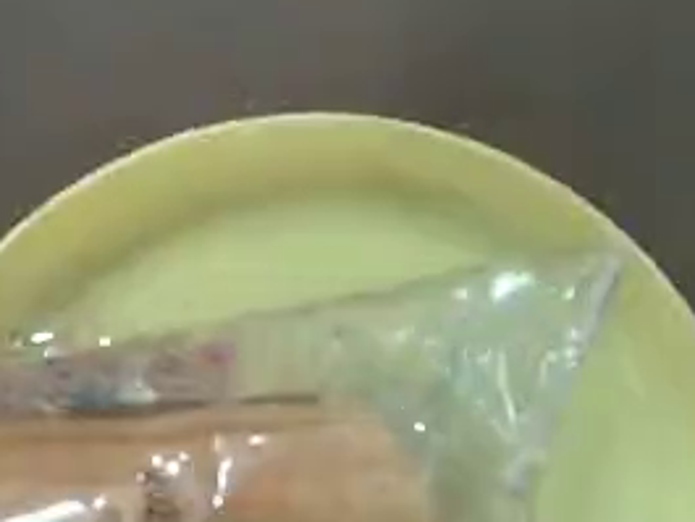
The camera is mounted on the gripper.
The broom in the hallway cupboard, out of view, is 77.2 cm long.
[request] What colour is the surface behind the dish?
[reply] Dark greyish brown
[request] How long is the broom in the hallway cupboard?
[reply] 77.2 cm
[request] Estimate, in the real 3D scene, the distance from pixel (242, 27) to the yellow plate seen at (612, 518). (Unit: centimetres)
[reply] 13.6
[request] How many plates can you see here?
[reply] One
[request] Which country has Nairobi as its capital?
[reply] Kenya
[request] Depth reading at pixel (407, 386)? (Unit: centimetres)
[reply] 22.4
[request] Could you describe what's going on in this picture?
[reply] A round yellow-green plate sits against a plain dark grey-brown background. On it lies something tan or light brown in a shiny, clear plastic wrapper, partly cut off at the edge of the view. The picture is rather blurry.
